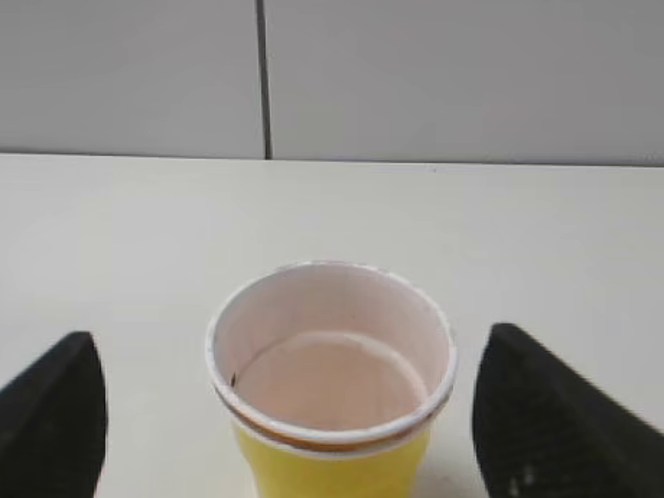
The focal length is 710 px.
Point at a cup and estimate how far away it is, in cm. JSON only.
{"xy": [334, 357], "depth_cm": 23.8}
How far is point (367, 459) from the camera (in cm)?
17.8
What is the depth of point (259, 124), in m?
0.456
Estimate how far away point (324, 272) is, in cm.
22.9
